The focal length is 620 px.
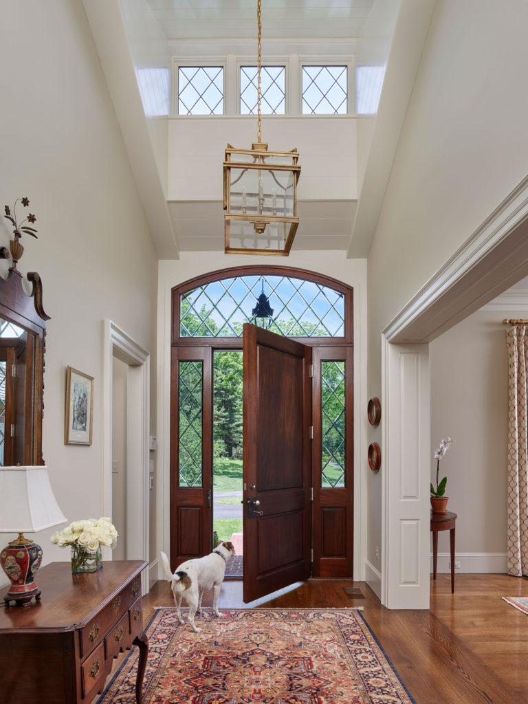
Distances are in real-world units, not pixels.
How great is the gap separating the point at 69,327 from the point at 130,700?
2029 millimetres

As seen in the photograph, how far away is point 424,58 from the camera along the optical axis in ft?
13.7

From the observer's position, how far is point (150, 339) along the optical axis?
19.8ft

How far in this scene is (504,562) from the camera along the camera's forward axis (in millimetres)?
6328

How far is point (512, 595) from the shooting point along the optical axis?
5.47 metres

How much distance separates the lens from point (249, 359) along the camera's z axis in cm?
524

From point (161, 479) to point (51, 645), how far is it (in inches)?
161

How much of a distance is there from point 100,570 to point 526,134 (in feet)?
8.50

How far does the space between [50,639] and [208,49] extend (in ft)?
17.9

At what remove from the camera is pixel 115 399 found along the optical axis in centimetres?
597

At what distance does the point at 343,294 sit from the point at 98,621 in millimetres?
4674

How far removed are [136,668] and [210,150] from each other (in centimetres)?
426

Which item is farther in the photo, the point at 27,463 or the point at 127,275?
the point at 127,275

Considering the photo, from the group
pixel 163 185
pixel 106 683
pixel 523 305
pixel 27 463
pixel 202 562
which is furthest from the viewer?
pixel 523 305

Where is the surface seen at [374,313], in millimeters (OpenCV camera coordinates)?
(1057, -365, 5973)

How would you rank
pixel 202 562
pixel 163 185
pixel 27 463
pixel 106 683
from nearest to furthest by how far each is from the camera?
pixel 27 463, pixel 106 683, pixel 202 562, pixel 163 185

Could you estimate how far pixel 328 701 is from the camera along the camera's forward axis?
3.31 m

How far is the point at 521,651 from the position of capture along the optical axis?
4055mm

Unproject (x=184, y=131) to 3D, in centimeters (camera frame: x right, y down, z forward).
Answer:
(-74, -204, 577)

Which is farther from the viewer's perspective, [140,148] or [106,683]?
[140,148]

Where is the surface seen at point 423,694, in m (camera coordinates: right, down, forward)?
(0.87, 1.86, 3.38)

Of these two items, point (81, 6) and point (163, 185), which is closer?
point (81, 6)

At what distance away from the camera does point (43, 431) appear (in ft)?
10.3
